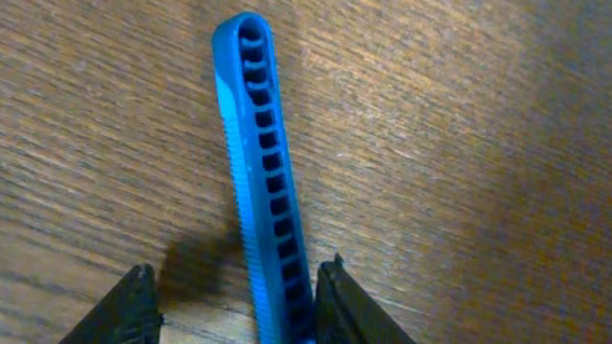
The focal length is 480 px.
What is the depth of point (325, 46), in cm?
11.2
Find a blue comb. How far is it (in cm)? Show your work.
Pixel: (244, 52)
Edge pixels: (237, 204), (296, 195)
Size in the image = sqrt((296 - 237)^2 + (204 - 195)^2) = 60 px
Real size ≈ 1.2 cm
Depth = focal length * real size / size in the image = 480 * 1.2 / 60 = 9.6 cm
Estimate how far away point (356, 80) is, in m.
0.11
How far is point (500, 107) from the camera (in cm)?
11.8
